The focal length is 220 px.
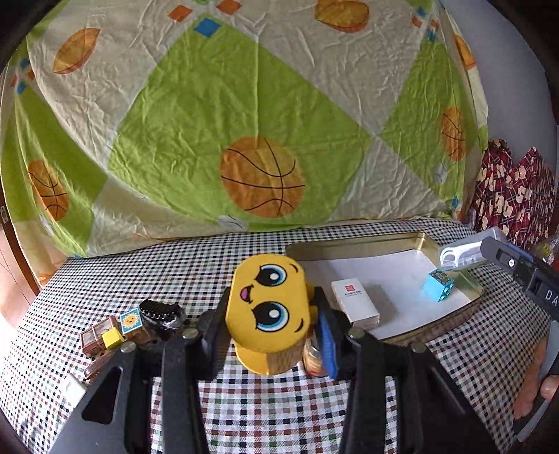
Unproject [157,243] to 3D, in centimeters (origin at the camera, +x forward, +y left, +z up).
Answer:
(43.5, 26.4, -1.0)

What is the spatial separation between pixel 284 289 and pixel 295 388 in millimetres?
153

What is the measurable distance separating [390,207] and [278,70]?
391mm

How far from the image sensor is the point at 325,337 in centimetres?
8.3

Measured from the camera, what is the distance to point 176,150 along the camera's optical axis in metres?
0.324

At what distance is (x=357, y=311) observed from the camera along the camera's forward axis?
22.9 cm

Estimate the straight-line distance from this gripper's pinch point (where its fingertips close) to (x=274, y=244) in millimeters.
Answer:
297

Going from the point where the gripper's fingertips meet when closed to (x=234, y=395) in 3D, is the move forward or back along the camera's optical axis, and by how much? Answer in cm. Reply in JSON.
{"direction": "forward", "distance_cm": 4.4}

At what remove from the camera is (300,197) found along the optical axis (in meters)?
0.408

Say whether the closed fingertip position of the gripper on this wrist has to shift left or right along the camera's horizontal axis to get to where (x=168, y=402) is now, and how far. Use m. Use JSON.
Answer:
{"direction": "left", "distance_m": 0.029}

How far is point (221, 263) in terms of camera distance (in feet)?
1.243

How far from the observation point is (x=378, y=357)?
0.061m

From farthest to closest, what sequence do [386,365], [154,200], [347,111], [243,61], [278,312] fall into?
[154,200] → [347,111] → [243,61] → [278,312] → [386,365]

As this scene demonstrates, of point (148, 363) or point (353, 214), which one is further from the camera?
point (353, 214)

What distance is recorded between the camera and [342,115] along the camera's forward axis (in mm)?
342

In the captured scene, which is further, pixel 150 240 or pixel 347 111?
pixel 150 240

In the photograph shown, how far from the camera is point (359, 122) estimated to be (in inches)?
13.87

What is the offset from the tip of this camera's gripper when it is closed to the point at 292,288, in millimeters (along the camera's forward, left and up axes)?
(-27, -10, 10)

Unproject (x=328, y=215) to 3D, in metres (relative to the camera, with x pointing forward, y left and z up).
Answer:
(0.443, -0.117, 0.050)

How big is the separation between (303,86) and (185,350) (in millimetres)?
402

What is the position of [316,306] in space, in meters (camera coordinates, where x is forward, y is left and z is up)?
(0.101, -0.021, -0.034)

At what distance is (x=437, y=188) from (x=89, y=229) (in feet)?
2.915

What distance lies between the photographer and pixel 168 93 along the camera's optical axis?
10.53 inches

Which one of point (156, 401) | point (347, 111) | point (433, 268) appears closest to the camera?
point (156, 401)

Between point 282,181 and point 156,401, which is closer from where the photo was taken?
point 156,401

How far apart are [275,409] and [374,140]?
476 millimetres

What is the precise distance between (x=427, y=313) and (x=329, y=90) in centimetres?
40.7
